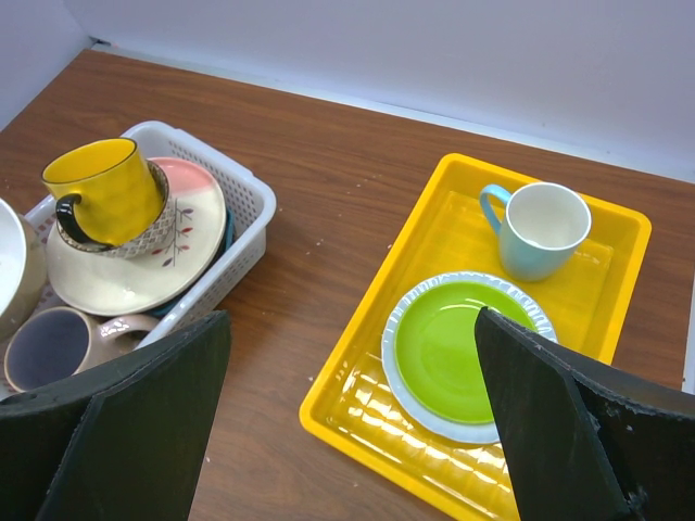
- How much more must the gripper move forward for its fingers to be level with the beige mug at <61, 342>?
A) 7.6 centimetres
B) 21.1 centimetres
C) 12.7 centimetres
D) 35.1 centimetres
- C
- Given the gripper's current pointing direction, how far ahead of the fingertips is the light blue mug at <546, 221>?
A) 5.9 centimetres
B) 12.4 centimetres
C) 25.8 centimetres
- C
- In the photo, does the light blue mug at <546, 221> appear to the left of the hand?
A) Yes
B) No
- B
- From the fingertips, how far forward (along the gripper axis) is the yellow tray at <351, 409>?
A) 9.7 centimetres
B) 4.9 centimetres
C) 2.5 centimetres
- A
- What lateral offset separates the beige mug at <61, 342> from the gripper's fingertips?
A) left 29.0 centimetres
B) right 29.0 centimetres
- A
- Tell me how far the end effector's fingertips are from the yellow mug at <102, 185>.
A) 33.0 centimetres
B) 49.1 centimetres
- A
